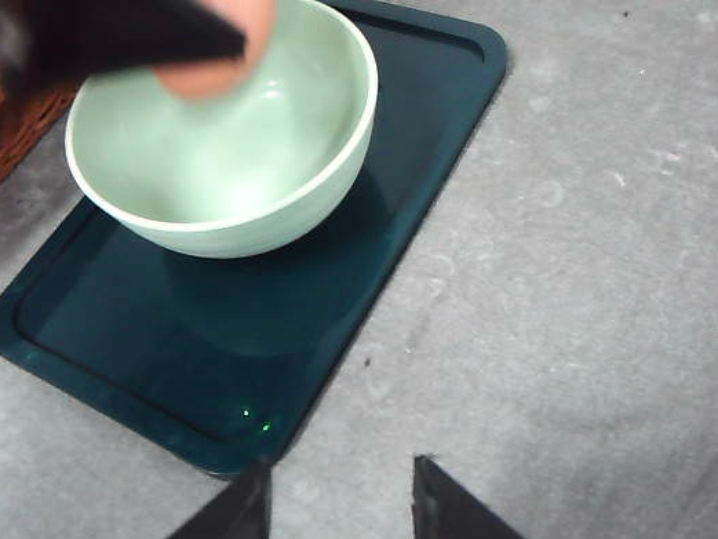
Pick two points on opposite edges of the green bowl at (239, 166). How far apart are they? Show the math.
Physical span ≈ 12.2 cm
Edge pixels: (93, 202), (378, 82)
Span in the image = √((378 - 93)² + (202 - 82)²) = 309 px
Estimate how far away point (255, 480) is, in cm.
11.3
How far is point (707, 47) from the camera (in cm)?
31.3
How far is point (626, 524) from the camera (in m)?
0.224
